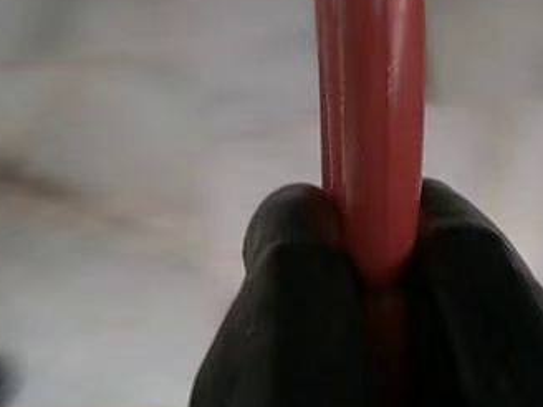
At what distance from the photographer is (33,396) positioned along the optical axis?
2.406ft

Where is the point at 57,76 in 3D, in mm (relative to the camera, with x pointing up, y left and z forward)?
(155, 262, 819)

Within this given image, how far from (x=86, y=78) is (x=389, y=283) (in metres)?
0.800

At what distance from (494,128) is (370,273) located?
848 mm

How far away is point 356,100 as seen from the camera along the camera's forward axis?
0.232 feet

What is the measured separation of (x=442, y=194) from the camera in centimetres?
8.4

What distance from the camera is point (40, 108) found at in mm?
815

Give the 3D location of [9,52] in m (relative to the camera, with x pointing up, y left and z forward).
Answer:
(0.186, 0.321, 0.819)

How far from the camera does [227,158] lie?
0.827 meters

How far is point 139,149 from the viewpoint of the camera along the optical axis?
0.817 meters

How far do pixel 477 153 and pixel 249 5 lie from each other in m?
0.352

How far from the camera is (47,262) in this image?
2.596 feet

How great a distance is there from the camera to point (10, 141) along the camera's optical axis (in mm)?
811

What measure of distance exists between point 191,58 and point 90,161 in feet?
0.583

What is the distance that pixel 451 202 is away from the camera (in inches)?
3.16

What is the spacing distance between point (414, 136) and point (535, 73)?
90.7cm

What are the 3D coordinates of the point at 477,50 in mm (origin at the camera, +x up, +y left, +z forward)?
(206, -278, 881)
